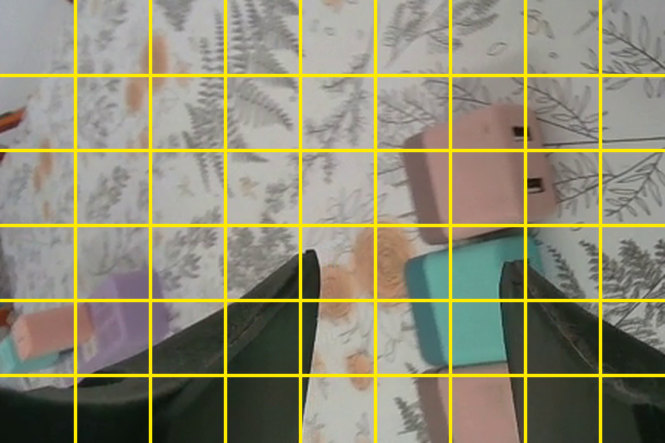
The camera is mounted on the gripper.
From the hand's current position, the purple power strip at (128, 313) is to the left.
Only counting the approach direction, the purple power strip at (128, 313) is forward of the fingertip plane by 12 centimeters.
